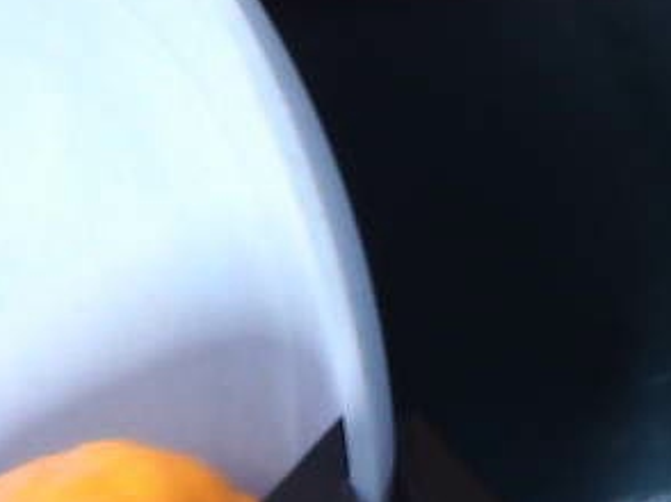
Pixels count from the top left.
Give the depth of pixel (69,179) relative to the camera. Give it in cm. Approximately 16.7 centimetres.
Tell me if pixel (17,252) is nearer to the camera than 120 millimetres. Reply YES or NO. NO
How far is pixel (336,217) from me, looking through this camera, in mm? Around 101 millimetres.
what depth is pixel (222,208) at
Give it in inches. 5.6 inches from the camera.
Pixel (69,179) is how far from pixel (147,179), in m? It's about 0.020 metres.
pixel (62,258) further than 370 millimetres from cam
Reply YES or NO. NO
